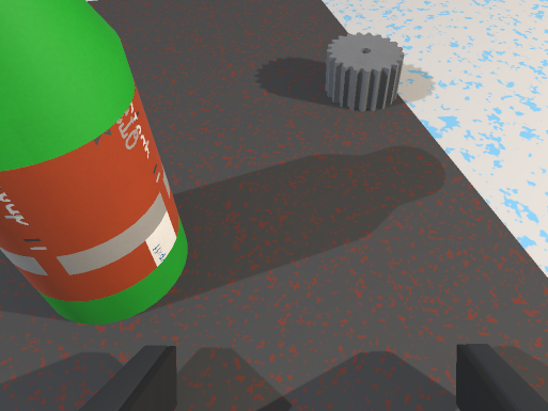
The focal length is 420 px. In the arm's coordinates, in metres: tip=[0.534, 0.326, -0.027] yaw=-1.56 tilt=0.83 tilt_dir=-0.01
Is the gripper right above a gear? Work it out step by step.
Gear: at (363, 70)
Where the gripper would land if lowered straight down: (316, 384)
Gap right in the image ≈ 0.022 m
Gap up in the image ≈ 0.130 m
Image right, in the arm's axes = (cos(yaw), sin(yaw)) = (cos(-1.56), sin(-1.56)) = (0.011, -1.000)
Image up, in the arm's axes = (-sin(yaw), cos(yaw)) = (1.000, 0.011)
Move = gap right × image right + gap up × image up = 0.022 × (0.011, -1.000) + 0.130 × (1.000, 0.011) = (0.130, -0.021) m
Target = tip + move = (0.534, 0.326) + (0.130, -0.021) = (0.664, 0.305) m
Distance to move = √(0.130² + (-0.021)²) = 0.132 m
Lined up (within 0.02 m)? 0.132 ≥ 0.02, so no
